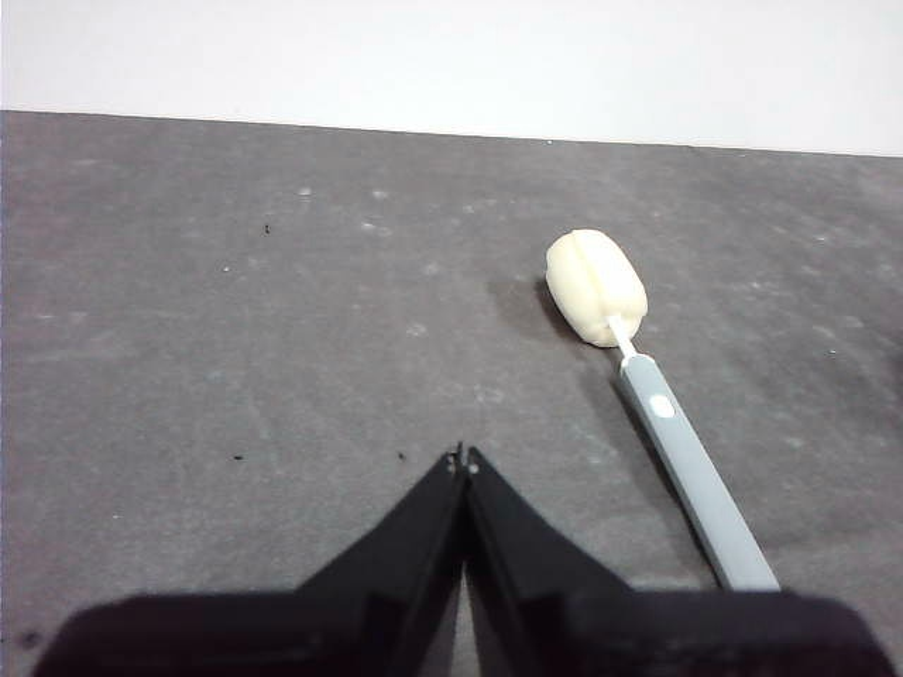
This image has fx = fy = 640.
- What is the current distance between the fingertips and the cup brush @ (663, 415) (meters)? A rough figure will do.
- Approx. 0.21 m
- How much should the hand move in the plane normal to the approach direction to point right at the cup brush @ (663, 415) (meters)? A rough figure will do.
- Right 0.10 m, then down 0.08 m
